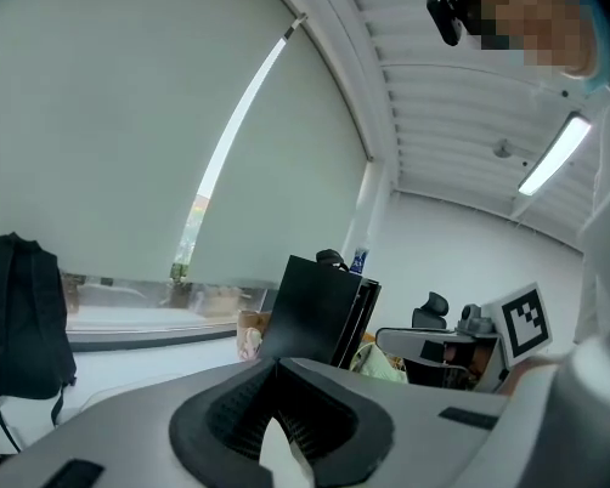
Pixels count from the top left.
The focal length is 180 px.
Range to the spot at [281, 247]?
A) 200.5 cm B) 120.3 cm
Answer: B
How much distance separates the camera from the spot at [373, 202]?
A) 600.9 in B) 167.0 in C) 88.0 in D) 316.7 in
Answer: C
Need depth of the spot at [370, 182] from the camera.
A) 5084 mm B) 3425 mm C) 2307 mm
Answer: C
